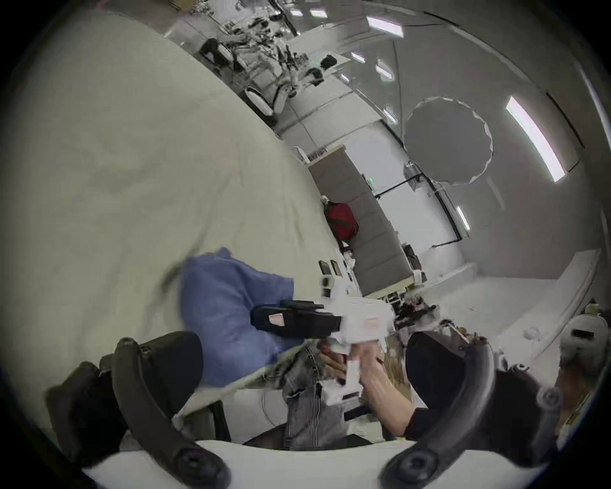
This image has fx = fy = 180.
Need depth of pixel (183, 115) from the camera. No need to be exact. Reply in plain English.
281 mm, roughly.

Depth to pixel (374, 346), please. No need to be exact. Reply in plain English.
I'd estimate 261 mm.

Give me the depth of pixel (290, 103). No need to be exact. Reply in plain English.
The camera is 3190 mm from pixel (290, 103).

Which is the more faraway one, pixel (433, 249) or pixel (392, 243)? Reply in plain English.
Probably pixel (433, 249).

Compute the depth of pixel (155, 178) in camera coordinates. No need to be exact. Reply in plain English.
Depth: 190 mm.

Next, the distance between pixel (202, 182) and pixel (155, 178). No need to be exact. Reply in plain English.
It comes to 98 mm.

